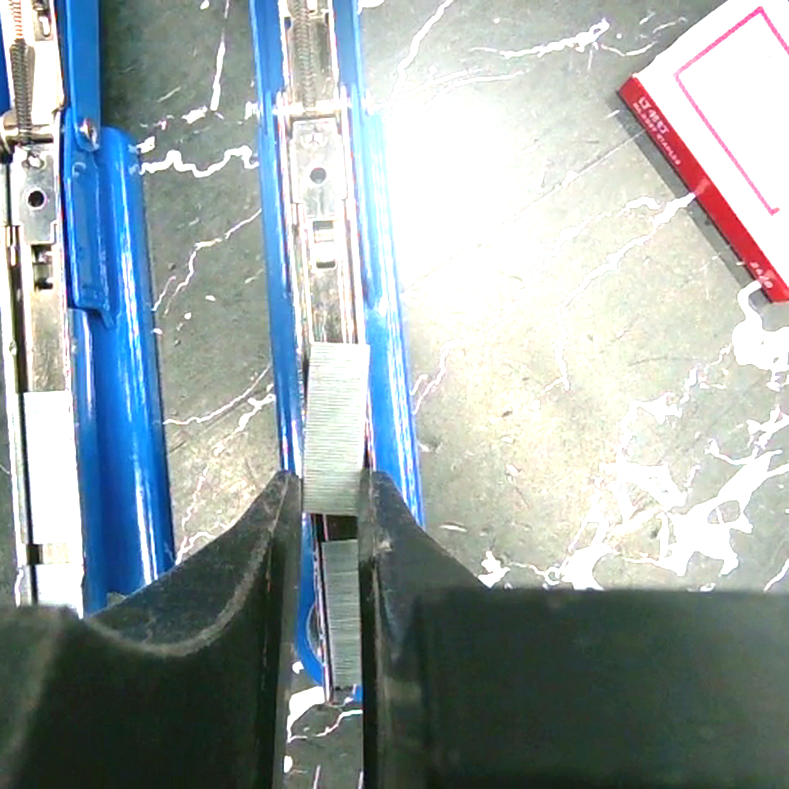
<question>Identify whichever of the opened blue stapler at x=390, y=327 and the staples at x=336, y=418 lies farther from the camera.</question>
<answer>The opened blue stapler is more distant.</answer>
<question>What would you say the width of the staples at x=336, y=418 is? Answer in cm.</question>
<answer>About 1.3 centimeters, judging by the image.</answer>
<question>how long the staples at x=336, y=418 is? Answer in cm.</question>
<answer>Somewhere around 3.6 centimeters.</answer>
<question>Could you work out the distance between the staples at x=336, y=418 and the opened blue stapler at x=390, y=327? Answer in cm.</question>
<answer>About 3.7 centimeters apart.</answer>
